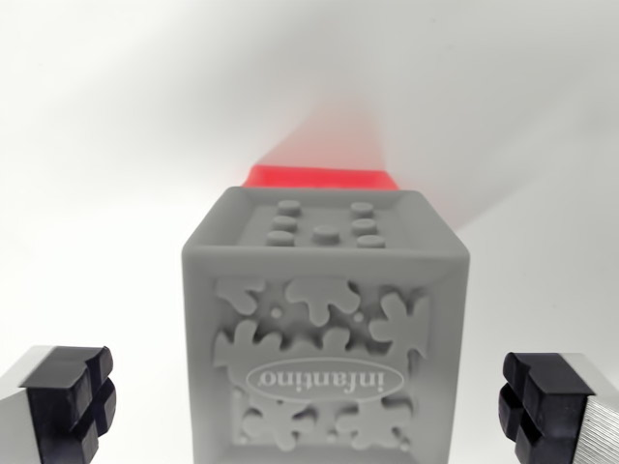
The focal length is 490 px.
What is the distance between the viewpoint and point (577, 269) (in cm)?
20.6

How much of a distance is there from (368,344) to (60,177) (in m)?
0.154

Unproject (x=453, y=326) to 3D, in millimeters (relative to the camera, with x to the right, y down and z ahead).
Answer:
(27, 19, 99)

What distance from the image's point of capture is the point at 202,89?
186 mm

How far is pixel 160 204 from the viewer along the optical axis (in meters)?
0.200

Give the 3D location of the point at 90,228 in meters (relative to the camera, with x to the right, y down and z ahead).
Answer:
(-0.094, -0.002, 0.203)

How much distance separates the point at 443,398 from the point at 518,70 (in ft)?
0.437

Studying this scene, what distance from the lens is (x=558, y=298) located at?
0.211 metres

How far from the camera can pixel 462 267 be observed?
3.76 inches

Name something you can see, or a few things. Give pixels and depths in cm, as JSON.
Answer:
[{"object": "red cube", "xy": [319, 178], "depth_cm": 18.5}, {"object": "grey cube", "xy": [324, 329], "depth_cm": 10.2}, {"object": "plain white bench", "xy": [106, 145], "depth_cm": 19.3}]

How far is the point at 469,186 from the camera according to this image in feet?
0.644

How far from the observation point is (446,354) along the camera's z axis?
101mm

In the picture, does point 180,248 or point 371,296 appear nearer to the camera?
point 371,296

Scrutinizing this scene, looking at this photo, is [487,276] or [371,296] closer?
[371,296]

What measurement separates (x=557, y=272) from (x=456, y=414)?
8.0 centimetres

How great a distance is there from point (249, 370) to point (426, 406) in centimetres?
3.8

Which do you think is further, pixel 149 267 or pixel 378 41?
pixel 149 267

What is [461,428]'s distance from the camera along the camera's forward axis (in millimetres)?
231
